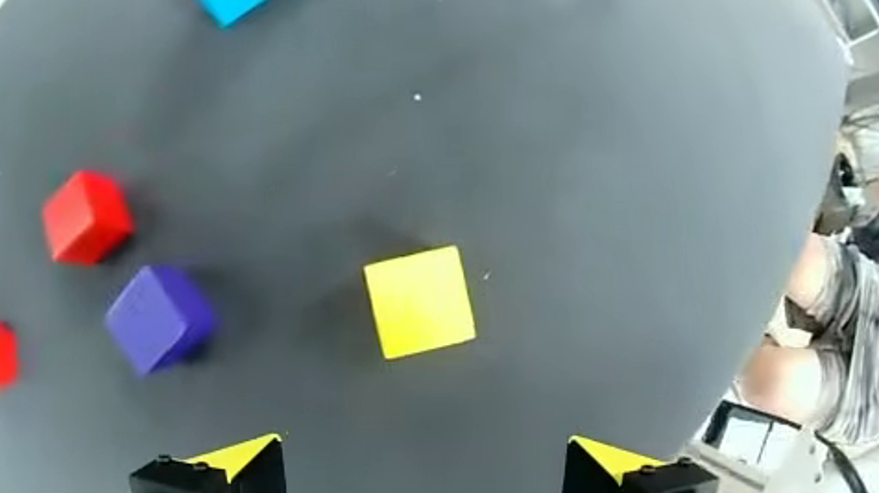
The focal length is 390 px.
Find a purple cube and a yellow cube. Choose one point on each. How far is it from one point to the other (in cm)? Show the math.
Purple cube: pixel (159, 318), depth ≈ 11.4 cm
Yellow cube: pixel (418, 292), depth ≈ 12.1 cm
Offset across the image ≈ 9.1 cm
Depth offset = 12.1 - 11.4 = 0.7 cm
Distance = √(offset across the image² + depth offset²) = √(9.1² + 0.7²) = 9.1 cm
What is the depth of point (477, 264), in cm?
15.2
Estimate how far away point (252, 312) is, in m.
0.145
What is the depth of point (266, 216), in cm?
14.4
